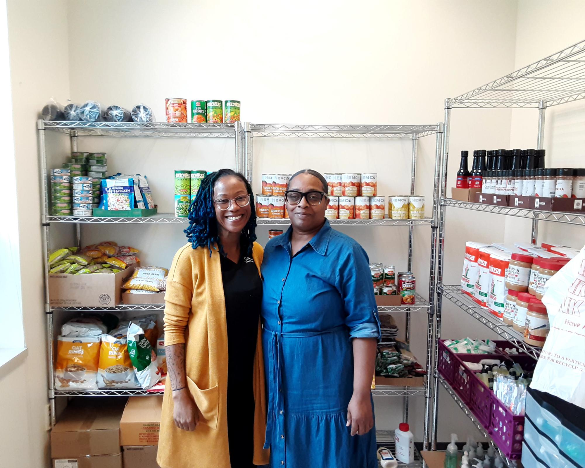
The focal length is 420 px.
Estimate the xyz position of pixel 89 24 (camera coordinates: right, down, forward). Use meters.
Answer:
(-1.23, -1.27, 2.57)

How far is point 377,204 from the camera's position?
92.0 inches

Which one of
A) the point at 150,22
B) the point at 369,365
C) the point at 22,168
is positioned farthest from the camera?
the point at 150,22

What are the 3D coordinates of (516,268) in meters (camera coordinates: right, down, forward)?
(0.87, 0.13, 1.65)

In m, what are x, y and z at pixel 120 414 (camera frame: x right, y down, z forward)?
(-1.00, 1.05, 2.47)

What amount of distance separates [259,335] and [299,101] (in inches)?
62.4

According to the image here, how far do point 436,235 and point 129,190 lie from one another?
1729mm

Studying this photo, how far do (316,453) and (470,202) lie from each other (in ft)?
4.37

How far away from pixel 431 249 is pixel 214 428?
5.22ft

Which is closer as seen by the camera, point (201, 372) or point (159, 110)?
point (201, 372)

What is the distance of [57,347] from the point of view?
242 cm

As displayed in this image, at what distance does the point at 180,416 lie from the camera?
1601 millimetres

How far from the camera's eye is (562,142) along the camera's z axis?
2.26m

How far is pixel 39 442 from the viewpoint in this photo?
2287mm

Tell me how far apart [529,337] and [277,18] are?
2219mm

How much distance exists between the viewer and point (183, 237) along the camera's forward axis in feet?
9.03

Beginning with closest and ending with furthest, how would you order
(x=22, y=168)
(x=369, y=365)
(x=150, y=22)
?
(x=369, y=365), (x=22, y=168), (x=150, y=22)

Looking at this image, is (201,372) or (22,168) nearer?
(201,372)

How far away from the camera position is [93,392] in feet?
7.75

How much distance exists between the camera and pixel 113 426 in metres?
2.34

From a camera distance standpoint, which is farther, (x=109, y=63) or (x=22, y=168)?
(x=109, y=63)

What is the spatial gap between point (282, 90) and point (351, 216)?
94 centimetres

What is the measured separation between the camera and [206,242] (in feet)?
5.41
